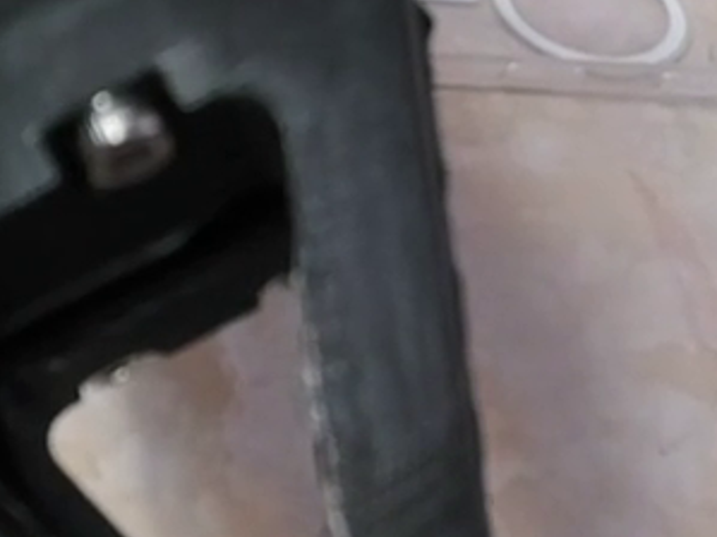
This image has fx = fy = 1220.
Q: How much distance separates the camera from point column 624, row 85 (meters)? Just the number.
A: 0.306
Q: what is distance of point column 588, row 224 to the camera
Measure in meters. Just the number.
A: 0.272
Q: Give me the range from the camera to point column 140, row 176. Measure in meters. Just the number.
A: 0.084
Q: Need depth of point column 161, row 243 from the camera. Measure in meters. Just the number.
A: 0.097
